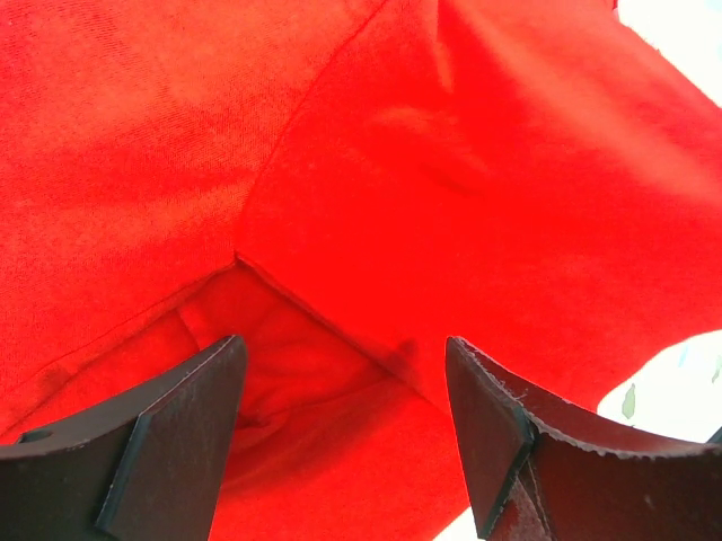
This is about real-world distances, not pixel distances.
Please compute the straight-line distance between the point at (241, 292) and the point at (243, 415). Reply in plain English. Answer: It comes to 0.042 metres.
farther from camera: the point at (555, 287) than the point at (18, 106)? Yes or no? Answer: Yes.
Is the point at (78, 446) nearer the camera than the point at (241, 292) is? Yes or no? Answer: Yes.
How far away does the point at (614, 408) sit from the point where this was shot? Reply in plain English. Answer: It's roughly 0.226 metres from the lens.
